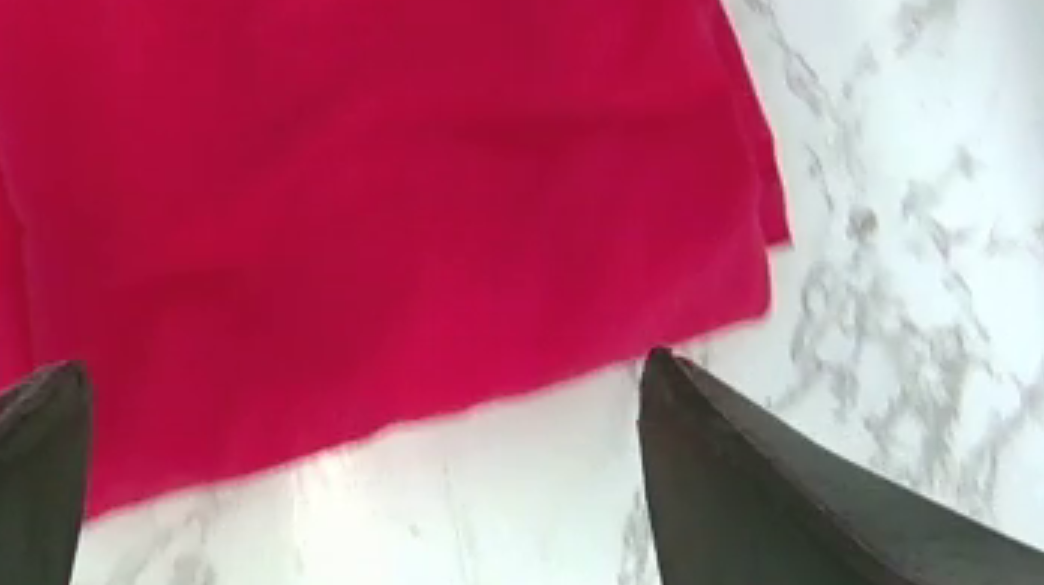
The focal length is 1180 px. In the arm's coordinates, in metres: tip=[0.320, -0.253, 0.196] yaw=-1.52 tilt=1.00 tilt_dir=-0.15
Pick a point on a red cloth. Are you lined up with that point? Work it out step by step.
Red cloth: at (361, 121)
Going straight down, the gripper lands at: (178, 373)
Offset right in the image: about 0.046 m
Offset up in the image: about 0.067 m
Image right, in the arm's axes = (cos(yaw), sin(yaw)) = (cos(-1.52), sin(-1.52)) = (0.051, -0.999)
Image up, in the arm's axes = (-sin(yaw), cos(yaw)) = (0.999, 0.051)
Move = offset right * image right + offset up * image up = 0.046 * (0.051, -0.999) + 0.067 * (0.999, 0.051) = (0.069, -0.043) m
New position = tip + move = (0.320, -0.253) + (0.069, -0.043) = (0.389, -0.296) m
Length of the move = sqrt(0.069^2 + (-0.043)^2) = 0.081 m
Lined up (within 0.02 m)? 0.081 >= 0.02, so no
